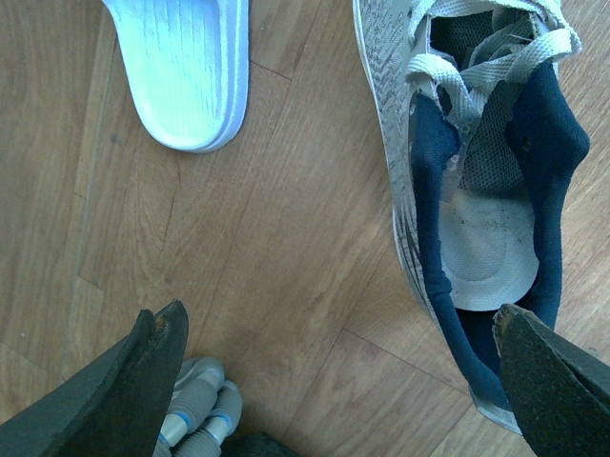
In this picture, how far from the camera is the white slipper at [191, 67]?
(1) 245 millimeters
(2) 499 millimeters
1
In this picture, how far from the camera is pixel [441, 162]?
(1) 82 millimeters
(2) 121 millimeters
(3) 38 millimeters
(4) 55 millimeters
2
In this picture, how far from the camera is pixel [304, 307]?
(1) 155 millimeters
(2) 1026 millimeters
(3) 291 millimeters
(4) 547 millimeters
3
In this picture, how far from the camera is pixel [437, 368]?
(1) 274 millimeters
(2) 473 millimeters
1
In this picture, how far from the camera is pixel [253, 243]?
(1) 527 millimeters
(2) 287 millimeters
2
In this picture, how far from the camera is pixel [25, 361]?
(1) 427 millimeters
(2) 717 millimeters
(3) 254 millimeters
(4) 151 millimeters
1
